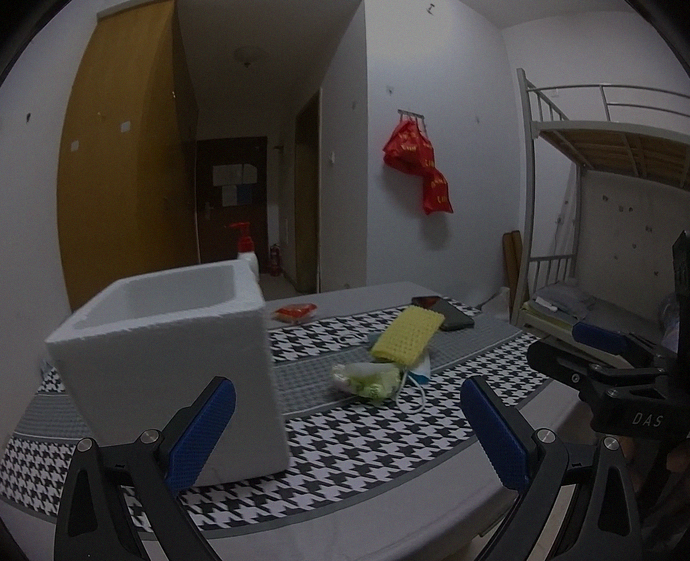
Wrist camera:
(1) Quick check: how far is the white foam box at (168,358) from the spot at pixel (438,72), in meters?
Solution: 2.16 m.
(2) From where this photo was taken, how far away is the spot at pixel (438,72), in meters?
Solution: 1.44 m.
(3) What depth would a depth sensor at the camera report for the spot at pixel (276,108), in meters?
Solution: 3.39 m.
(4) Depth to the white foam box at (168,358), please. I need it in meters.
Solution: 0.14 m.
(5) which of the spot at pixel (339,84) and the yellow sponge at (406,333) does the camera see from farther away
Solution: The spot at pixel (339,84).
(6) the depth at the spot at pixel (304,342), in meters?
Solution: 0.45 m.
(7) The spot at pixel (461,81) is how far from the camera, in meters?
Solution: 1.53 m.
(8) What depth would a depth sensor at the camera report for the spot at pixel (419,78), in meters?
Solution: 1.40 m.
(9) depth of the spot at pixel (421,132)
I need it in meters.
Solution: 1.51 m.
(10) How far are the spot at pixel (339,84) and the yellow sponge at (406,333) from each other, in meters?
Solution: 1.95 m.
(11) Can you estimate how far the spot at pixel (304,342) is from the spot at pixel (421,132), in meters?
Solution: 1.59 m.
